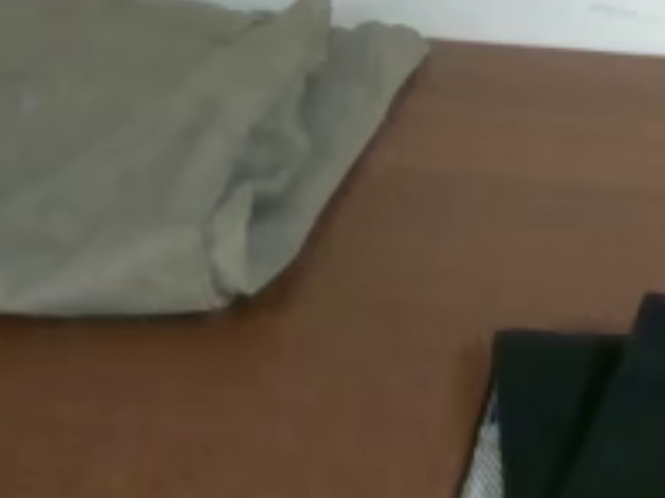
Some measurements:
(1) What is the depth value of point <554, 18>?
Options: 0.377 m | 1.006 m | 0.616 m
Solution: 0.616 m
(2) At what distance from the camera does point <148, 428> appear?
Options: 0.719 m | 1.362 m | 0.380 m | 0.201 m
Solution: 0.380 m
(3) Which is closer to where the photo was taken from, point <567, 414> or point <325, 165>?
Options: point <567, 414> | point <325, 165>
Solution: point <567, 414>
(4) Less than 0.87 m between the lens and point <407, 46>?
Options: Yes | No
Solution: Yes
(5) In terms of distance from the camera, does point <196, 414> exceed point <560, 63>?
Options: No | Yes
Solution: No
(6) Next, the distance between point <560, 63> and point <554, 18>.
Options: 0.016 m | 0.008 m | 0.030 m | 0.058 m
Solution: 0.030 m
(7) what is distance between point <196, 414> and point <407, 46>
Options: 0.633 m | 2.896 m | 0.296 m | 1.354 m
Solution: 0.296 m
